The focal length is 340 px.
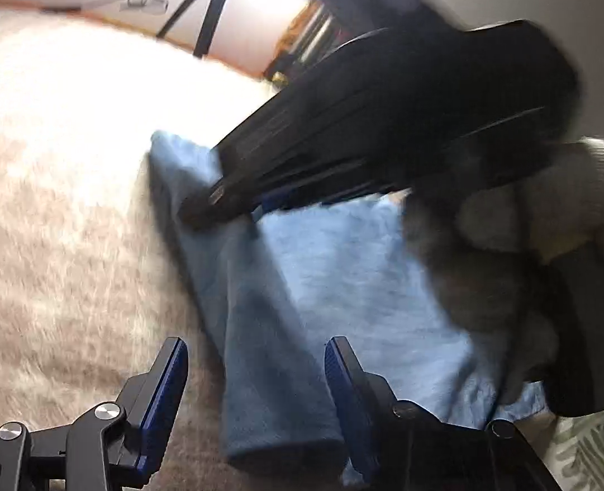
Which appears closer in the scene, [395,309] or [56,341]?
[56,341]

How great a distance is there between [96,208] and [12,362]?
0.10 m

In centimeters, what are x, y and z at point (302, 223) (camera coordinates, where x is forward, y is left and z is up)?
(27.6, -0.1, 1.8)

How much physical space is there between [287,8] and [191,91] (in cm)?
30.7

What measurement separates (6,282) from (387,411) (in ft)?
0.48

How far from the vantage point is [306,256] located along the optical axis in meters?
0.25

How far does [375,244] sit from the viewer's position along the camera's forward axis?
13.08 inches

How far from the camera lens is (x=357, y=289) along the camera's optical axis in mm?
262

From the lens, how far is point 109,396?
105 millimetres

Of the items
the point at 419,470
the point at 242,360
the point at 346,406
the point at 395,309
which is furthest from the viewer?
the point at 395,309

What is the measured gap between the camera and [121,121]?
223mm

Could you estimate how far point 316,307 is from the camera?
0.22 meters

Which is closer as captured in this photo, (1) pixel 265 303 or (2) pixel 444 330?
(1) pixel 265 303

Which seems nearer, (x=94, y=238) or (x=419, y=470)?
(x=419, y=470)

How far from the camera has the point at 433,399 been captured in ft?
0.73

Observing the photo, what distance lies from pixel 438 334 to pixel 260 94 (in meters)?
0.38

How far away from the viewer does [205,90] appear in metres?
0.35

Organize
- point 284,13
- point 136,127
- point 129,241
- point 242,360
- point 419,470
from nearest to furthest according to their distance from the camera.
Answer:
point 419,470
point 242,360
point 129,241
point 136,127
point 284,13

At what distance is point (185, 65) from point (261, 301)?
369 millimetres

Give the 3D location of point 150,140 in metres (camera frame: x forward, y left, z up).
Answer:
(0.227, 0.110, 0.079)

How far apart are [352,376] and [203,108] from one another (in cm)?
30.1

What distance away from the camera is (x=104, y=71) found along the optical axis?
258mm

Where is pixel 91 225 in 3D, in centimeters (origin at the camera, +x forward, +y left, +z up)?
(15.0, 10.6, 1.1)
